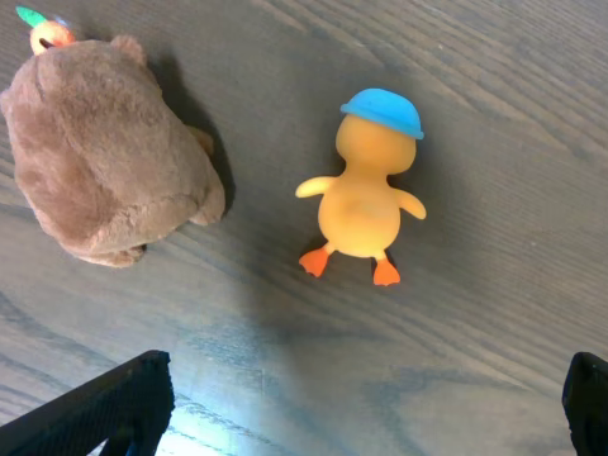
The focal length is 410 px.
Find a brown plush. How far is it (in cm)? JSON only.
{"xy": [119, 179], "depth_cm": 17.9}
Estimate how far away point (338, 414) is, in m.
0.247
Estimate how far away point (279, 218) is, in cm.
26.4
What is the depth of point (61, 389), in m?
0.220
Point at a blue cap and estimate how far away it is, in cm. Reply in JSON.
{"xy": [375, 105], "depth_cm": 24.1}
